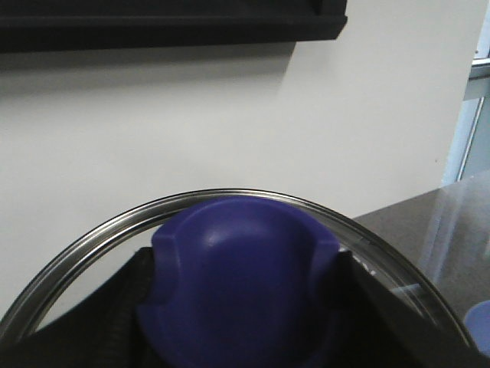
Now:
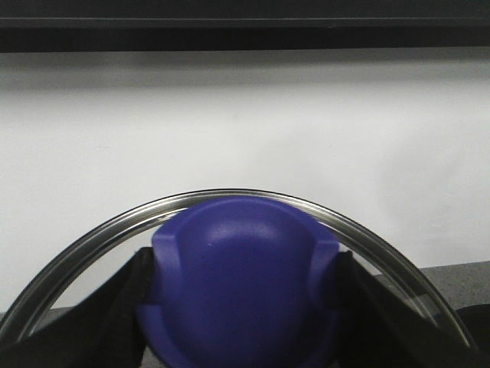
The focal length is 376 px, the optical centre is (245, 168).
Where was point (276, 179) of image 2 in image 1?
[8, 208]
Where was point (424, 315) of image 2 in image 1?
on the gripper
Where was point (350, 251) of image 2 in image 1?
on the gripper
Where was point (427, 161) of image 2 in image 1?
[185, 163]
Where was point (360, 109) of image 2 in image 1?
[92, 119]
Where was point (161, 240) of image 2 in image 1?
moved
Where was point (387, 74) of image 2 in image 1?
[113, 80]
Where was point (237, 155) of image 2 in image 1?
out of view
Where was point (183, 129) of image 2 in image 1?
out of view
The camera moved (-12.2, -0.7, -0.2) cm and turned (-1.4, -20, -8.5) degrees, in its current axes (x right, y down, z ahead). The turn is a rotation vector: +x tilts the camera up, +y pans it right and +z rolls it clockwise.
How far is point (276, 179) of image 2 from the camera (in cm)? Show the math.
Match in image 1: (8, 208)
Lens distortion: small
Without the rotation = (8, 208) rotated by (1.4, 20, 8.5) degrees = (161, 172)
Shift in x = 161 - 276 = -115 px
Pixels from centre = 161 - 245 = -84 px
Depth = (focal length * move right - pixels from centre * move ahead) / shift = (376 * (-12.2) - (-84) * (-0.2)) / (-115) = (-4587.2 - 16.8) / (-115) = -4604 / (-115) = 40.0 cm
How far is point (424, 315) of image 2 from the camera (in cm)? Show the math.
Match in image 1: it moves with the camera, so can't triangulate
Depth by eye: about 7.9 cm
